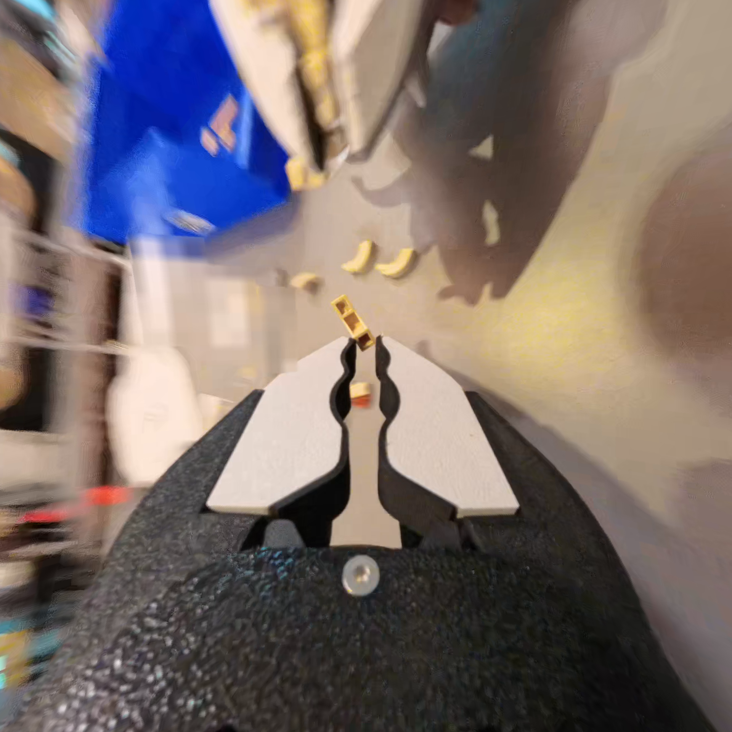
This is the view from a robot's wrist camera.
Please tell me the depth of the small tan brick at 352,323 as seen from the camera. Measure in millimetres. About 140 mm from the camera.
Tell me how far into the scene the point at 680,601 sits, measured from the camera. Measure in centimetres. It's roughly 10.9 cm from the lens.
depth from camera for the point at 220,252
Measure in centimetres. I'd say 35.0 cm.
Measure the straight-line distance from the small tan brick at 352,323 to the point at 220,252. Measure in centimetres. Close to 28.5 cm.
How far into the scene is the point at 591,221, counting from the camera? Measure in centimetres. About 13.5 cm.
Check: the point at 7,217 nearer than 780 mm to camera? Yes.
